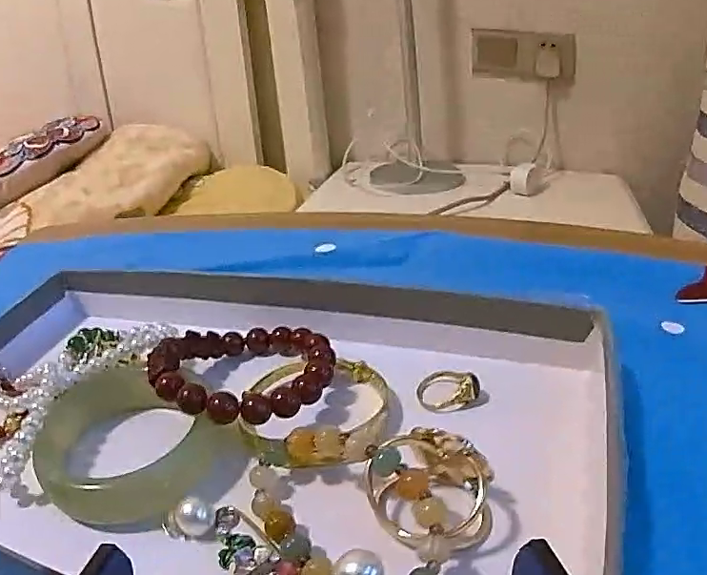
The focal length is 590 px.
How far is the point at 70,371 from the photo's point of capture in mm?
228

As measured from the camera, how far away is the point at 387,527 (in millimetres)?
175

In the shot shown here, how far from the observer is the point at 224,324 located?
293 millimetres

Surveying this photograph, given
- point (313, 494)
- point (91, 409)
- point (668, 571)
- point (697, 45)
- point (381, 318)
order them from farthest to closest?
1. point (697, 45)
2. point (381, 318)
3. point (91, 409)
4. point (313, 494)
5. point (668, 571)

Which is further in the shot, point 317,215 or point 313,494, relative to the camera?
point 317,215

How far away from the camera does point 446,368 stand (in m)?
0.25

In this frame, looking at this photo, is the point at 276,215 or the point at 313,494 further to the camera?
the point at 276,215

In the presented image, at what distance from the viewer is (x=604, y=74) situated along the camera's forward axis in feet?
2.94

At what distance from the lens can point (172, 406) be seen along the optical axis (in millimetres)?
238

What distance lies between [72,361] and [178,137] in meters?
0.89

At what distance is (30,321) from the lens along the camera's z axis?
291 mm

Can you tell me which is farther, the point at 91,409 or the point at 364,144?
the point at 364,144

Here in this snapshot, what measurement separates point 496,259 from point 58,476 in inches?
9.98

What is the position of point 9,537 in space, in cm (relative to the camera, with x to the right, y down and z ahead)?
(-13.0, 8.8, 17.8)

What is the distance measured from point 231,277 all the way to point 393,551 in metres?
0.16

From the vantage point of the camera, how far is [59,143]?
897 mm

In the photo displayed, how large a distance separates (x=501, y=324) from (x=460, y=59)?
2.726 ft

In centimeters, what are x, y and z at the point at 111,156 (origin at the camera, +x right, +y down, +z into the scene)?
(-41.0, -24.1, 94.6)

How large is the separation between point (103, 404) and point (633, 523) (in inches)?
8.39

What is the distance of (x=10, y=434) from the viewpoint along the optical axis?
8.95 inches

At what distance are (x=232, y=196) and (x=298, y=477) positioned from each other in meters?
0.80

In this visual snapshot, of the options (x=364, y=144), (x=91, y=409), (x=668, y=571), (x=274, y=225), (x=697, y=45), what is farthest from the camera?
(x=364, y=144)

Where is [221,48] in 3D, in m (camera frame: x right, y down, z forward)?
(-0.230, -0.445, 0.995)
